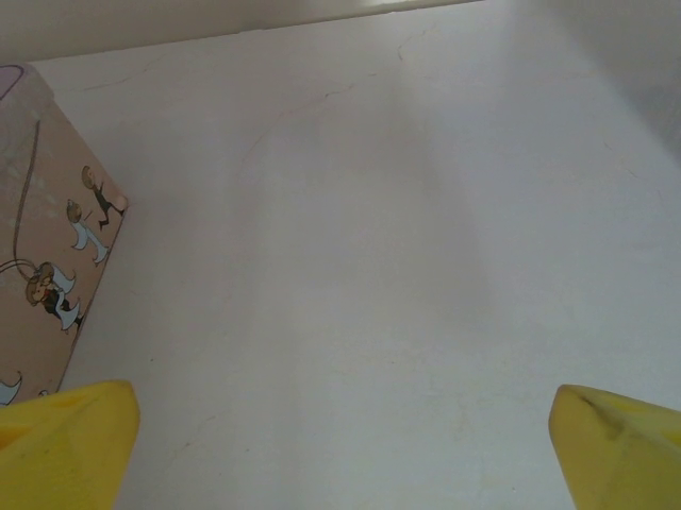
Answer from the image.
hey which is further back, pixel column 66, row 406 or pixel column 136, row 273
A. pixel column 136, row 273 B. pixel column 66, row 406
A.
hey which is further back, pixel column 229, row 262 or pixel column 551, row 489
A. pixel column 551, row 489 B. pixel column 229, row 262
B.
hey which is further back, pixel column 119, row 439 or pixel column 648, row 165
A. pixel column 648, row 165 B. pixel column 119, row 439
A.
